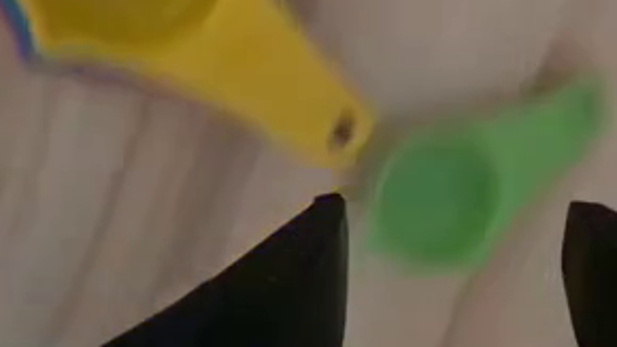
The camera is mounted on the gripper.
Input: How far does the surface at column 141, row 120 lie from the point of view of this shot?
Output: 0.288 metres
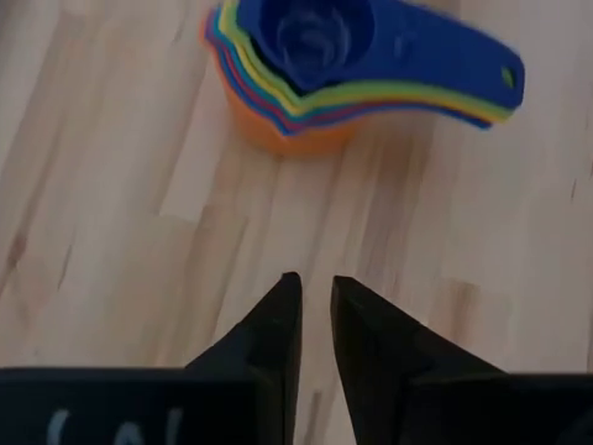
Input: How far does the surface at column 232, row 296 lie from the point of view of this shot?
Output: 0.215 metres
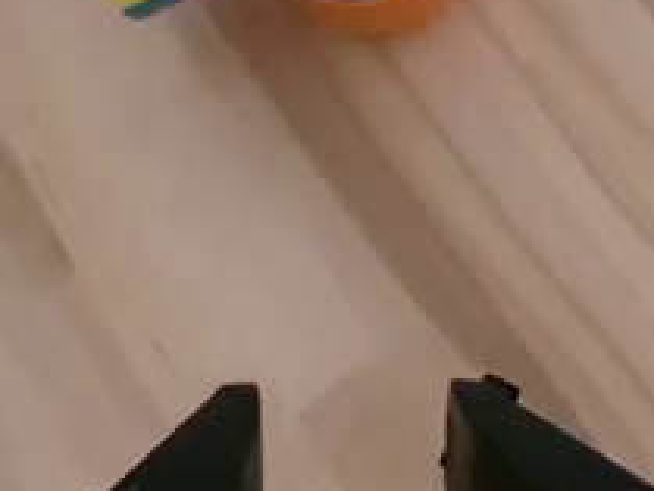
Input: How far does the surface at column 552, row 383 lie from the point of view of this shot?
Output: 0.399 metres
